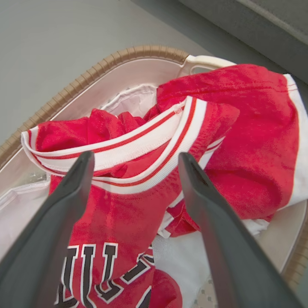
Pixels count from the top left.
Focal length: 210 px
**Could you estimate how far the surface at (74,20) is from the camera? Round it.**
39cm

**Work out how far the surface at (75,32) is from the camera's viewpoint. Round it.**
39cm

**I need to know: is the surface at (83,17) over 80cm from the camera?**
No

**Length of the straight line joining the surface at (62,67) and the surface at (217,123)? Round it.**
33cm

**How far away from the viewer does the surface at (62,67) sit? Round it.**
36cm

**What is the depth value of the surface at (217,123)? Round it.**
14cm

